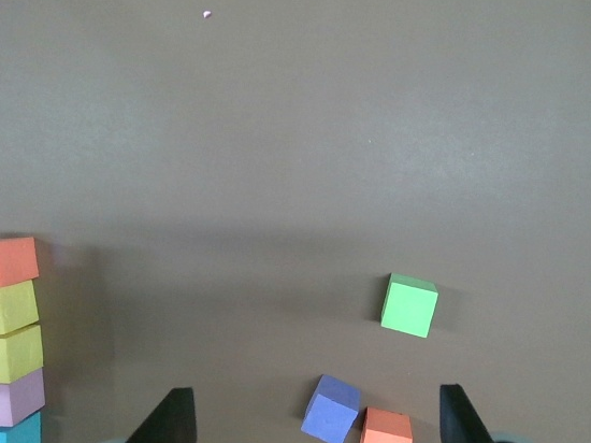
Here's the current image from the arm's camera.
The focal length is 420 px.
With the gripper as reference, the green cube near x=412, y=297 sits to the right.
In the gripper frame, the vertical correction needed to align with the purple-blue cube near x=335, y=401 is 195 millimeters down.
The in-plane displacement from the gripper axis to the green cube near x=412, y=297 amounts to 96 millimeters right and 54 millimeters down.
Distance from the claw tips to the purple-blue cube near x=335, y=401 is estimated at 409 millimeters.
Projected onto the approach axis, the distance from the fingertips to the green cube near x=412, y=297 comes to 351 millimeters.
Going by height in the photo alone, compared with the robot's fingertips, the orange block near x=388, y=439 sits lower.
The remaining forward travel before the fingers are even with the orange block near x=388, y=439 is 356 millimeters.
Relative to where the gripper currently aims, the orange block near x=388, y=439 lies 70 millimeters right and 247 millimeters down.
